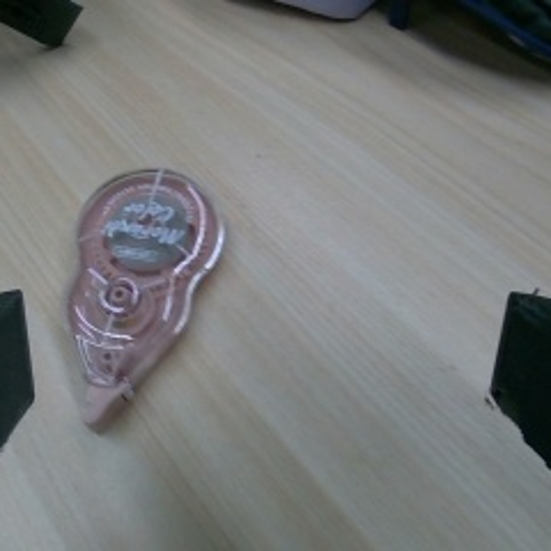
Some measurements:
Is the pink correction-tape dispenser's width bigger than 6 cm?
Answer:
No
